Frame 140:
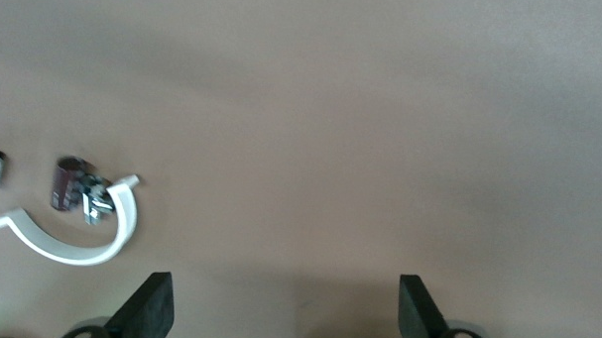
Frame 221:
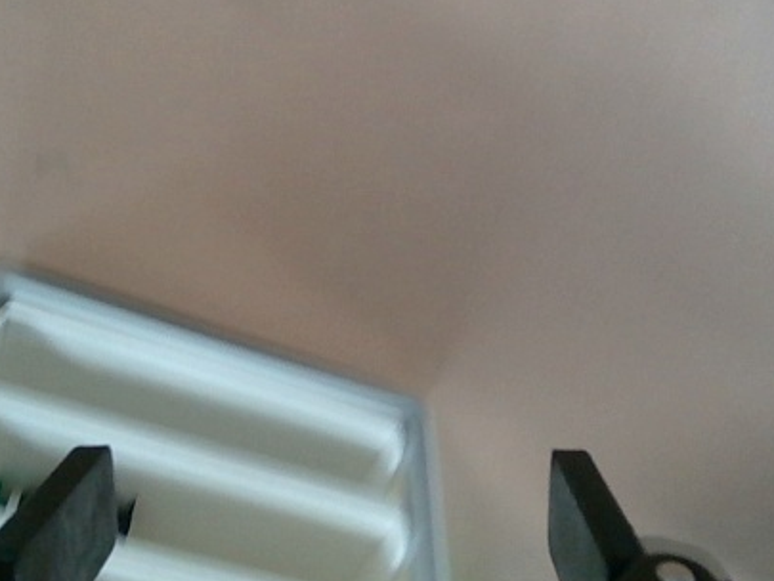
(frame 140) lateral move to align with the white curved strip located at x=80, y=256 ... 28.4 cm left
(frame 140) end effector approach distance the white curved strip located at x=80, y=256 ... 31.8 cm
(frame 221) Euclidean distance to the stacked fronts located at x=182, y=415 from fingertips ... 32.7 cm
